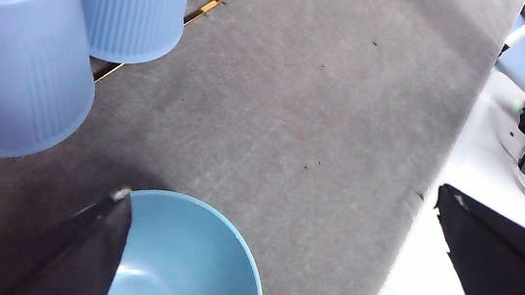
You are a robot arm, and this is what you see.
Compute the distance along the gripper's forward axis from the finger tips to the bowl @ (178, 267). 10.3 cm
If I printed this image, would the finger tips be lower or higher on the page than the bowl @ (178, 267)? Higher
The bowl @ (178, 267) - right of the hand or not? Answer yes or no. No
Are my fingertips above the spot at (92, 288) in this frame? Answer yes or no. Yes
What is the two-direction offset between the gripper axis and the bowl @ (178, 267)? 6.4 cm to the left, 11.6 cm down
